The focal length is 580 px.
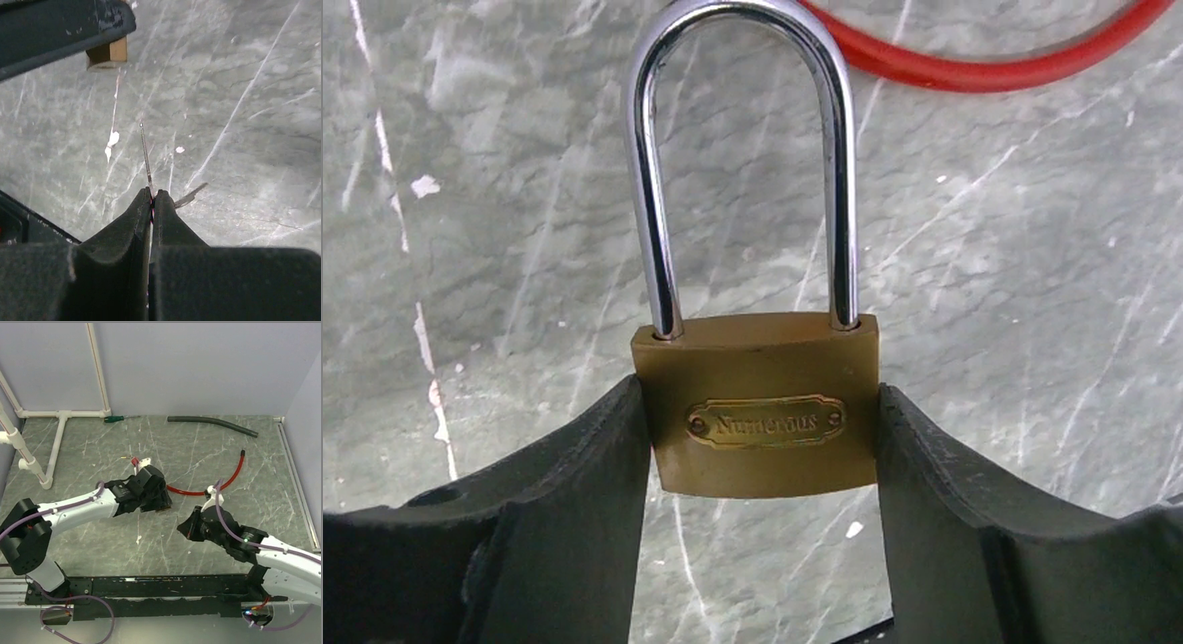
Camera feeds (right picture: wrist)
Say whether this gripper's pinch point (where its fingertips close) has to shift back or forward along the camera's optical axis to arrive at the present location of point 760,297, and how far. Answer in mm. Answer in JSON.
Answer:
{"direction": "forward", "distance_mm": 92}

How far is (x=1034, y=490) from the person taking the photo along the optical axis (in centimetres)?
7.8

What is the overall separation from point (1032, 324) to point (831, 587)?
0.590 ft

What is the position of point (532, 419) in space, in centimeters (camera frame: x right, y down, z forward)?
(-8.1, 3.6, 21.9)

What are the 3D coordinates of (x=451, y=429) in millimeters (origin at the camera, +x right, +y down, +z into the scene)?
(-105, 37, 210)

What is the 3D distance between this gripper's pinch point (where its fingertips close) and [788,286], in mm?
102

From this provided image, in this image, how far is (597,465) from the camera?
0.10 m

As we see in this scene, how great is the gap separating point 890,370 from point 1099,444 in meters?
0.20

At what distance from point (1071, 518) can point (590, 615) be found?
7.2 cm

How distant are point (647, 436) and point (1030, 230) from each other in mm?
241

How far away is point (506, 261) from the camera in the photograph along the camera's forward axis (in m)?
0.20

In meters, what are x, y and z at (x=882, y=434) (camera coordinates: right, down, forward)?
(0.029, 0.025, 0.127)

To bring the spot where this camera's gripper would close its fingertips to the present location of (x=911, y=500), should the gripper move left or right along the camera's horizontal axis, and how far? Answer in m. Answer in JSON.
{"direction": "right", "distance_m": 0.022}

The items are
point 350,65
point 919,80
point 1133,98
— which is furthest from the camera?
point 1133,98

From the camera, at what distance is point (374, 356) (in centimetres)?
19.4

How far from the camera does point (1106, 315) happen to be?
0.33 meters

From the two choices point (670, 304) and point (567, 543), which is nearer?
point (567, 543)

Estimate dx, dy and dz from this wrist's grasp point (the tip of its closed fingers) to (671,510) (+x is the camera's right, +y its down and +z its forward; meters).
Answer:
(-0.040, 0.063, 0.104)

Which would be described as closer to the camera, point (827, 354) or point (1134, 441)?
point (827, 354)

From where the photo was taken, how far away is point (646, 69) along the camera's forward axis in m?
0.12

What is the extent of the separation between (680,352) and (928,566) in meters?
0.07

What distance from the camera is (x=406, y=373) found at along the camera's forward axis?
0.20 meters

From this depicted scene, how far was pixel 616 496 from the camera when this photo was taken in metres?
0.11

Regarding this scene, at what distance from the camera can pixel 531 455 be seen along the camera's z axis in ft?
0.32

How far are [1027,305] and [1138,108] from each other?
122mm

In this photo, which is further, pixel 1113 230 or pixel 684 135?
pixel 1113 230

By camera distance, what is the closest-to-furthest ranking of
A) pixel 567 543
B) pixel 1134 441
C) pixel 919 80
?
pixel 567 543, pixel 919 80, pixel 1134 441
